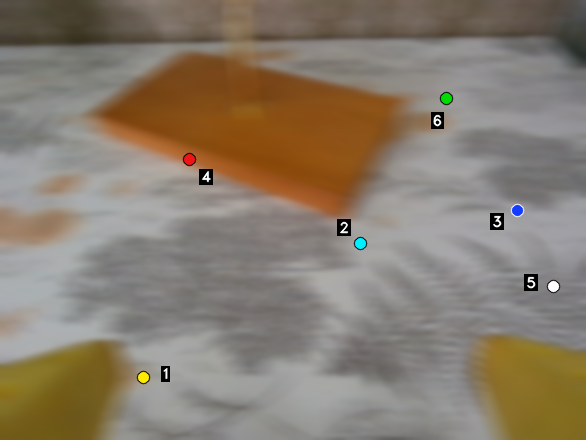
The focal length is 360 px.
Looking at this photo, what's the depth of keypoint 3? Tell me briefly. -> The camera sees keypoint 3 at a depth of 0.226 m.
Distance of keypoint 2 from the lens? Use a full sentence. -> Seen from the camera, keypoint 2 lies at a depth of 0.211 m.
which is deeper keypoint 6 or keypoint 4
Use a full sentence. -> In terms of distance to the camera, between keypoint 6 and keypoint 4 the larger belongs to keypoint 6.
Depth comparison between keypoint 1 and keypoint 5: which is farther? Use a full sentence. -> As for keypoint 1 and keypoint 5, the farther away is keypoint 5.
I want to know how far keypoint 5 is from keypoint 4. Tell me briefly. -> The distance from keypoint 5 to keypoint 4 is 0.237 m.
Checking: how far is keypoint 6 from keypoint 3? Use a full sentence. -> Measured point to point, keypoint 6 and keypoint 3 are 0.134 m apart.
